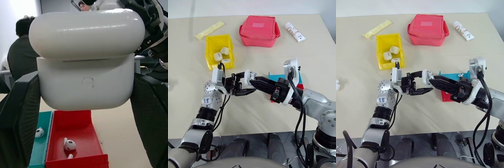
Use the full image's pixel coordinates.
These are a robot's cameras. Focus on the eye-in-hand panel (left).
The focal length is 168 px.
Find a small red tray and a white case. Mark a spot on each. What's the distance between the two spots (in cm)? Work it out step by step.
Small red tray: pixel (84, 134), depth ≈ 33.0 cm
White case: pixel (85, 65), depth ≈ 8.5 cm
Offset in the image plane ≈ 13.7 cm
Depth offset = 33.0 - 8.5 = 24.5 cm
Distance = √(offset in the image plane² + depth offset²) = √(13.7² + 24.5²) = 28.1 cm
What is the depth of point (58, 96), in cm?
8.9
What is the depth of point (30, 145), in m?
0.07
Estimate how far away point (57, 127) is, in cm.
35.0
